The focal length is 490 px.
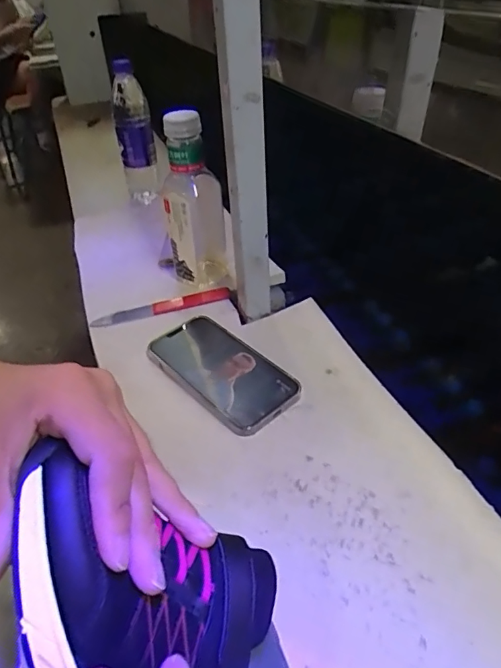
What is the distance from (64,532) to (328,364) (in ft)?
1.10

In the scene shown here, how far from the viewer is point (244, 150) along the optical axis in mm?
444

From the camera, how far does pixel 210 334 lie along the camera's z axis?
1.760 ft

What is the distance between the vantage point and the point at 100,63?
1.51m

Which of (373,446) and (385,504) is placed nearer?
(385,504)

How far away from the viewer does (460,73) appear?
116.9 cm

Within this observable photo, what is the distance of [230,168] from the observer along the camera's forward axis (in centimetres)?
46.4

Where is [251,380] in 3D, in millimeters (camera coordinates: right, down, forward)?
(1, 45, 479)

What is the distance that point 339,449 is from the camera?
424 mm

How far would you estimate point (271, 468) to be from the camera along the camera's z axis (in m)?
0.41

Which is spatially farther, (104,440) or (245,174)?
(245,174)

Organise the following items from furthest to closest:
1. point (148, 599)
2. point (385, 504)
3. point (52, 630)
point (385, 504) → point (148, 599) → point (52, 630)

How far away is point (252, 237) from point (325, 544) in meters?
0.29

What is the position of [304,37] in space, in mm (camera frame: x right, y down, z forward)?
(65, -354, 571)

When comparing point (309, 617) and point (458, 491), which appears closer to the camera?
point (309, 617)

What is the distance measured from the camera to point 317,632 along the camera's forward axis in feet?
1.02

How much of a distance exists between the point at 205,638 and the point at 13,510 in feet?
0.35

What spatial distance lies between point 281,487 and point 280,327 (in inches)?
7.95

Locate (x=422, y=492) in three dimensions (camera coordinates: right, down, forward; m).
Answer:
(0.134, 0.124, 0.385)

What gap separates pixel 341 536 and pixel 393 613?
58 mm

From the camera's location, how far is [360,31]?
0.51 meters

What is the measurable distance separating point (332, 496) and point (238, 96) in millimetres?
340

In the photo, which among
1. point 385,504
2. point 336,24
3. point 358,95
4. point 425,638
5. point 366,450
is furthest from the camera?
point 358,95
